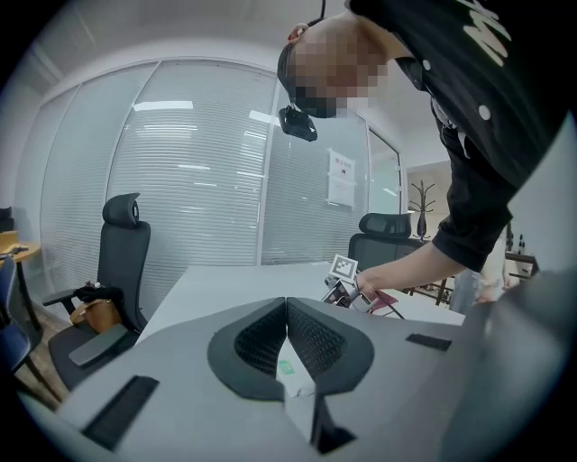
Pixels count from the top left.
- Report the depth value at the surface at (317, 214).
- 105.9 cm
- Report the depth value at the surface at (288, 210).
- 96.2 cm
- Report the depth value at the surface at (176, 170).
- 64.8 cm
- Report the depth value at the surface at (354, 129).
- 115.3 cm
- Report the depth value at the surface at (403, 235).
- 61.9 cm
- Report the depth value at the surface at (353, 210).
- 122.1 cm
